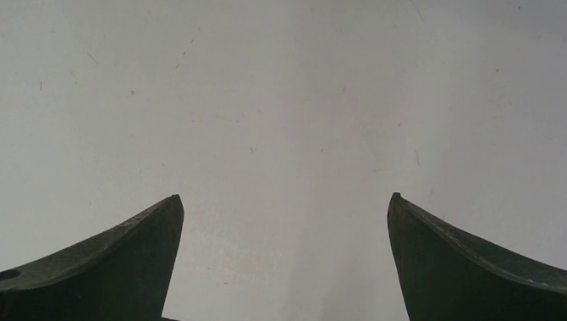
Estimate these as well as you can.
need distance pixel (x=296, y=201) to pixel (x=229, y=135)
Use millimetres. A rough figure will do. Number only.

102

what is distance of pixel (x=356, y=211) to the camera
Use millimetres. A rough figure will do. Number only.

398

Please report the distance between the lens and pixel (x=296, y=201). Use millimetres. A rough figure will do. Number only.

401

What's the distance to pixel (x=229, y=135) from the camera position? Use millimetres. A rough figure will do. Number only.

399

